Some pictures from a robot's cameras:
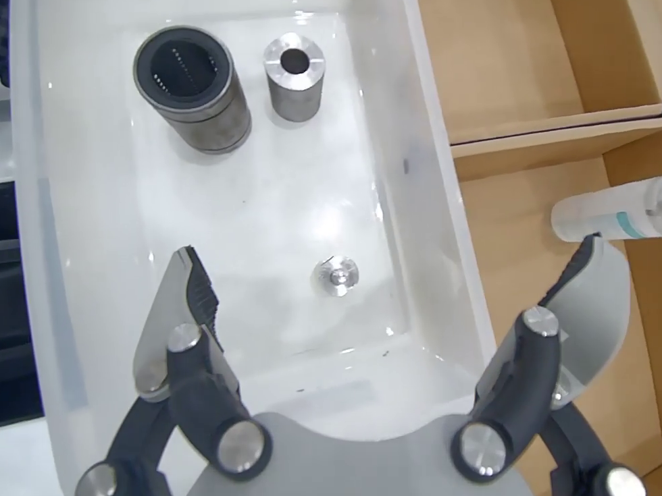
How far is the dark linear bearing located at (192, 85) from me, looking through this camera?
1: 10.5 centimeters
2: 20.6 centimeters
2
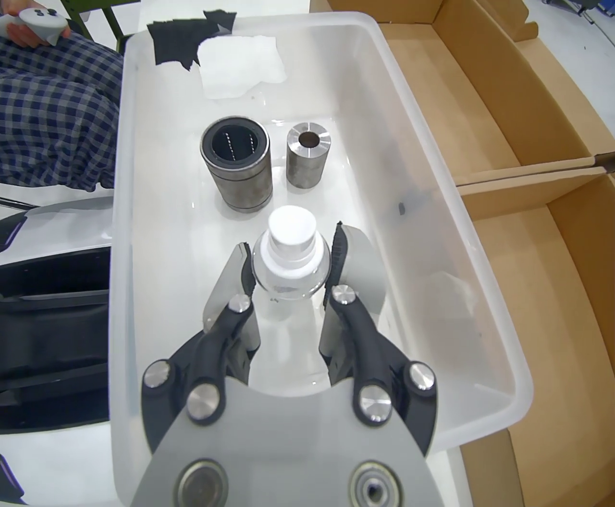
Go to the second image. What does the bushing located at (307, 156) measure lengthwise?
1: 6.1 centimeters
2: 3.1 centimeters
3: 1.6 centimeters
1
